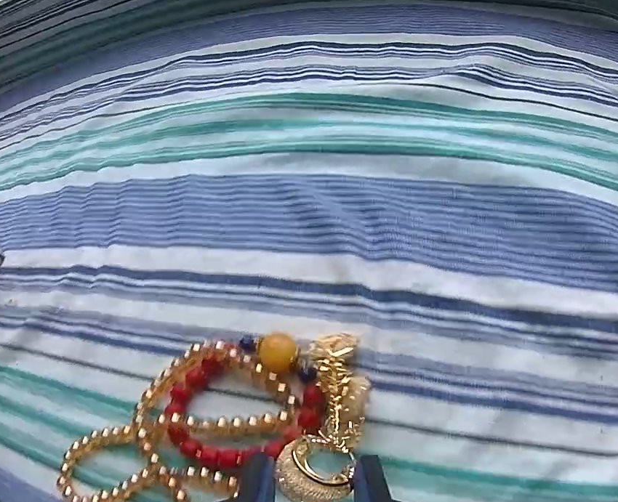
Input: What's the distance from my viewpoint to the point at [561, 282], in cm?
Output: 17.8
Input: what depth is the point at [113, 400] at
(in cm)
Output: 19.5
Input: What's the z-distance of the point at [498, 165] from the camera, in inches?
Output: 8.3
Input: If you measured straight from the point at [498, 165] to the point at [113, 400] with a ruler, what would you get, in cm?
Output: 22.4
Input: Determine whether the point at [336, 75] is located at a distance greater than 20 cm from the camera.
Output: Yes.
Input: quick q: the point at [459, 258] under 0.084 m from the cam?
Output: No.
